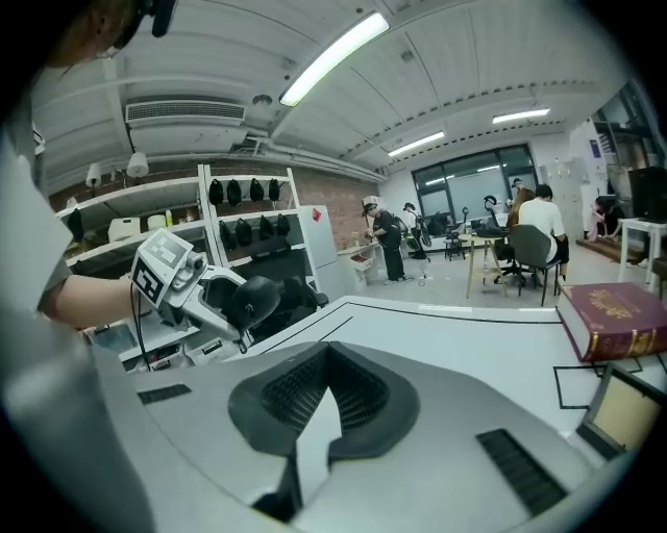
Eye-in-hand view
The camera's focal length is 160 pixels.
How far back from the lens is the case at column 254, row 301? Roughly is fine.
Roughly 18 cm from the viewpoint.

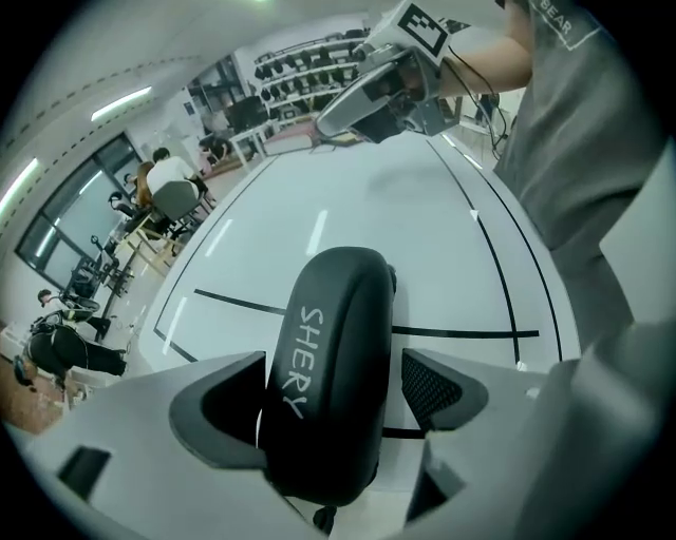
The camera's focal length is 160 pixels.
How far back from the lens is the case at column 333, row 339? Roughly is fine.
Roughly 7 cm from the viewpoint.

